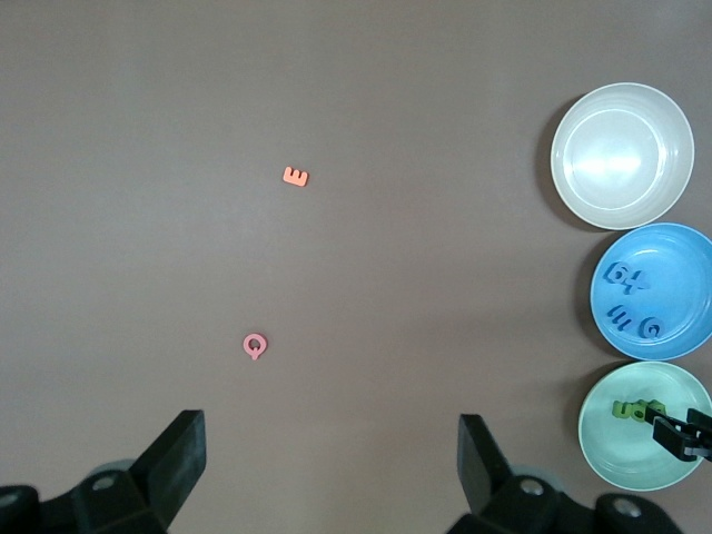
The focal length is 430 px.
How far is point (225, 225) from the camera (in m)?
0.621
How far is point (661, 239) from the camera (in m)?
0.613
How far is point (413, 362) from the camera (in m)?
0.641
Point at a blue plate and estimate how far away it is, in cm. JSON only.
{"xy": [651, 286], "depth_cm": 62.4}
